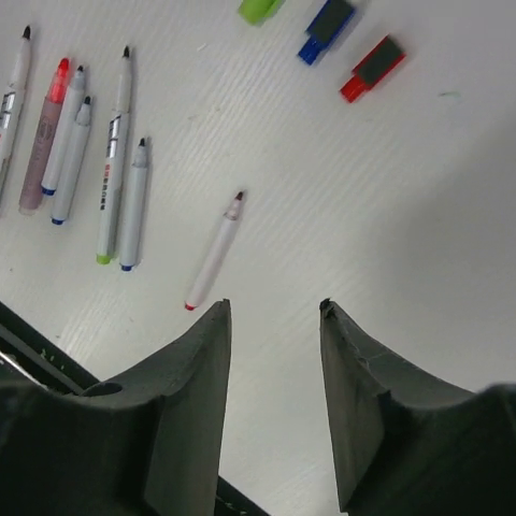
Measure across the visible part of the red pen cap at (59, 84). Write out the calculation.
Physical size ≈ 2.6 cm
Opposite edges: (53, 102), (68, 59)
Apparent size = √((68 − 53)² + (102 − 59)²) = 46 px
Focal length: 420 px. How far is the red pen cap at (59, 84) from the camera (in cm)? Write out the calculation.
Depth = focal length × physical size / apparent size = 420 × 2.6 / 46 = 23.7 cm
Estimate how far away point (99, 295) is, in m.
0.297
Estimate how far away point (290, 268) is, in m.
0.256
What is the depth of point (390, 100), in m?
0.211
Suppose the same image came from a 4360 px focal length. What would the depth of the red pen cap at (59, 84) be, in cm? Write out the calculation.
Depth = focal length × physical size / apparent size = 4360 × 2.6 / 46 = 246.4 cm
